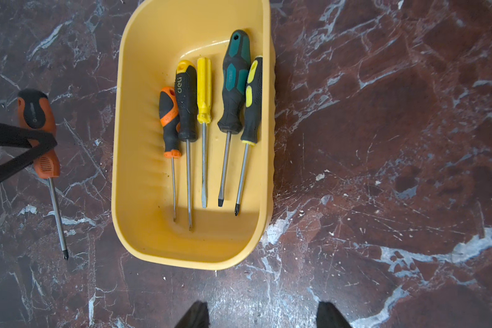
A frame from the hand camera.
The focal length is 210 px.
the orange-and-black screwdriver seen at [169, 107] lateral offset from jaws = 0.112 m to the left
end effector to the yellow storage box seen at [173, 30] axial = 0.228 m
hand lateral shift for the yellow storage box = 0.104 m to the left
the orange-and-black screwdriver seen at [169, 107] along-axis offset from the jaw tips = 0.200 m
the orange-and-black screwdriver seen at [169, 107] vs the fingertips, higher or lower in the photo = higher
